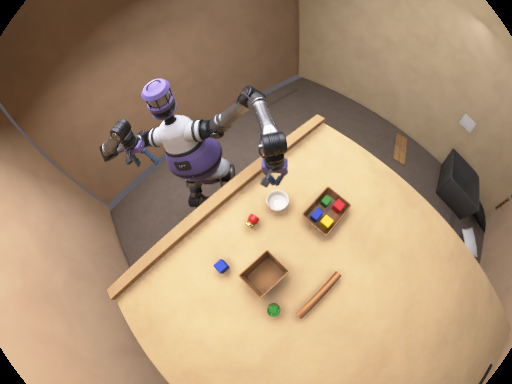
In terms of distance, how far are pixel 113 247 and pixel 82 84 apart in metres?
1.956

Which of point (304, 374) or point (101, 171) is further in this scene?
point (101, 171)

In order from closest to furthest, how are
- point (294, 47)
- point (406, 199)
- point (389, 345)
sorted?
point (389, 345) → point (406, 199) → point (294, 47)

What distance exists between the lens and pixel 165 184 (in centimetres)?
224.7

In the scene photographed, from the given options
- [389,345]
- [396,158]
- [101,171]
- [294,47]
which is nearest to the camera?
[389,345]

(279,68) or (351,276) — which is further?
(279,68)

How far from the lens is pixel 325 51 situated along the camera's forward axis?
2.434 metres

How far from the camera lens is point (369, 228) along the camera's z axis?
0.789 m

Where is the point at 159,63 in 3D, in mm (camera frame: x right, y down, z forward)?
(-1171, -1559, 1578)

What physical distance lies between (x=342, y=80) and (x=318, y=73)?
0.547m

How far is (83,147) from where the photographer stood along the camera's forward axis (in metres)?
1.466

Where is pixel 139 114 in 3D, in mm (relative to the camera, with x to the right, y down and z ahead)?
(-1507, -1003, 1847)

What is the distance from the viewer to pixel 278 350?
22.37 inches

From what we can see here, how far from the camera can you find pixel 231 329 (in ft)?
2.088

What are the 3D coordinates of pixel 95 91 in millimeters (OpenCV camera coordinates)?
(-1792, -1122, 1215)

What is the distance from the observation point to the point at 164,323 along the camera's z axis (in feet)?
2.141

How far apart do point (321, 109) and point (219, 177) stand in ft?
7.394

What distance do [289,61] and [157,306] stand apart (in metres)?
4.128

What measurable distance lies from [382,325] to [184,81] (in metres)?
3.021

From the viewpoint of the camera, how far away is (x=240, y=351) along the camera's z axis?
579mm

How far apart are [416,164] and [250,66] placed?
3.113 meters

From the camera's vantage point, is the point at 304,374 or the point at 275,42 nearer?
the point at 304,374

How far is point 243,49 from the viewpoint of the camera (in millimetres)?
2192
